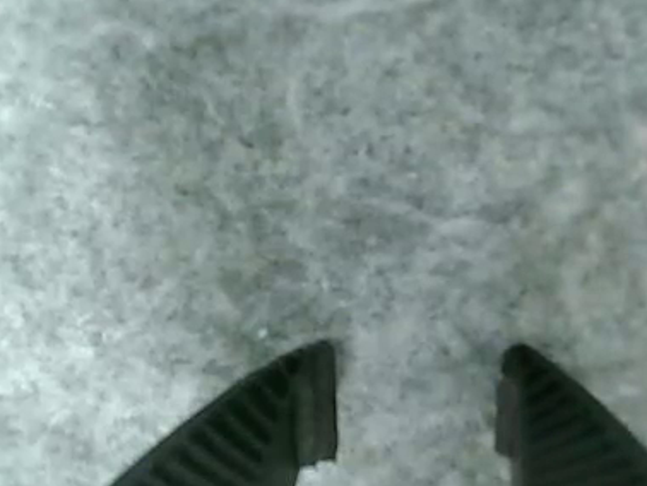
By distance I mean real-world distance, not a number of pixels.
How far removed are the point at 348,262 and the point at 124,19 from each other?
63mm

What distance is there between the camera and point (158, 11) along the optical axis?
147 mm

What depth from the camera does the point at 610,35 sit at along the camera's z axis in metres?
0.140

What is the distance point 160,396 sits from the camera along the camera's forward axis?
0.172 metres

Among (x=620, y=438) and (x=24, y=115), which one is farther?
(x=24, y=115)

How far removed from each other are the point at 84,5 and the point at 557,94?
9.0 cm

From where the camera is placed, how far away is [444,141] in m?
0.149

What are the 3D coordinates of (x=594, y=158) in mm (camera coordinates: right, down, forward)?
(52, -16, 146)

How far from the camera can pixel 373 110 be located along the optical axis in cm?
14.8

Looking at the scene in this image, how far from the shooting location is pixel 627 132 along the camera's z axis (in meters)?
0.144

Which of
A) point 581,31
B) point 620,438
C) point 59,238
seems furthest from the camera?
point 59,238

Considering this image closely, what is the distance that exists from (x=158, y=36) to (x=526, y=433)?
3.86 inches

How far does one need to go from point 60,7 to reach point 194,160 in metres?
0.037

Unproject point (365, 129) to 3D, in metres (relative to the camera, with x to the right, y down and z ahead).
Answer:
(0.008, -0.022, 0.150)

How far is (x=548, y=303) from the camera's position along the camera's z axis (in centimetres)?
15.6

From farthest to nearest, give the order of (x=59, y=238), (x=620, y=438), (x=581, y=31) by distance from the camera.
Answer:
(x=59, y=238) > (x=581, y=31) > (x=620, y=438)

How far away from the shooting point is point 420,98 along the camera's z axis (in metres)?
0.147

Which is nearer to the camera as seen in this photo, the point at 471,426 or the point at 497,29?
the point at 497,29

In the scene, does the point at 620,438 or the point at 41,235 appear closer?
the point at 620,438

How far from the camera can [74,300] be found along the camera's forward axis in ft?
0.545

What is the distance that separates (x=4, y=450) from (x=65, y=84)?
8.4 centimetres

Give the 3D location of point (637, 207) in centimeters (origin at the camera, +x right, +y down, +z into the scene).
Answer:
(6.2, -0.7, 14.8)

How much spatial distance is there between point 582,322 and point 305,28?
8.1cm
